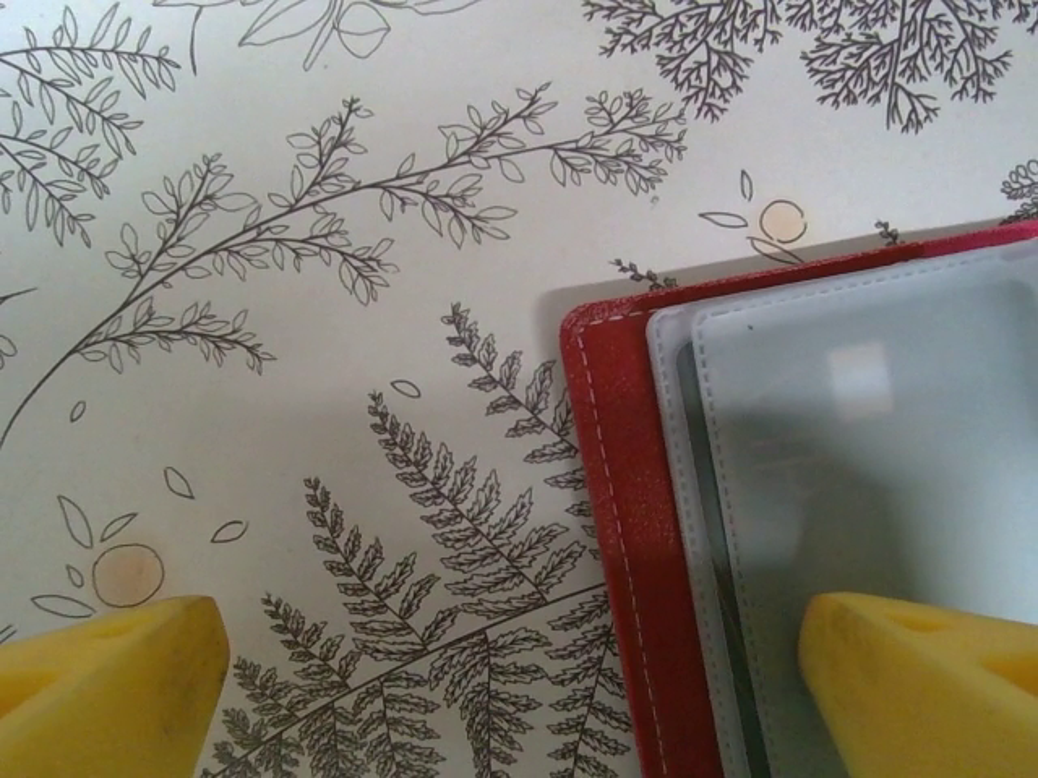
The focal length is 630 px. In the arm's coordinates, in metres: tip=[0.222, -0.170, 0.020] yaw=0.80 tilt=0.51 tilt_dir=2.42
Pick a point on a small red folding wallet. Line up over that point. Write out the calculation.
Small red folding wallet: pixel (672, 665)
Where the gripper would land: (537, 602)
Error right in the picture ≈ 0.020 m
Error up in the picture ≈ -0.008 m
Picture right, in the arm's axes = (cos(yaw), sin(yaw)) = (cos(0.80), sin(0.80)) = (0.697, 0.717)
Picture up, in the arm's axes = (-sin(yaw), cos(yaw)) = (-0.717, 0.697)
Move = error right * picture right + error up * picture up = 0.020 * (0.697, 0.717) + (-0.008) * (-0.717, 0.697) = (0.020, 0.009) m
New position = tip + move = (0.222, -0.170) + (0.020, 0.009) = (0.242, -0.161) m
Length of the move = sqrt(0.020^2 + 0.009^2) = 0.022 m
Lined up before the move (within 0.02 m)? 0.022 >= 0.02, so no
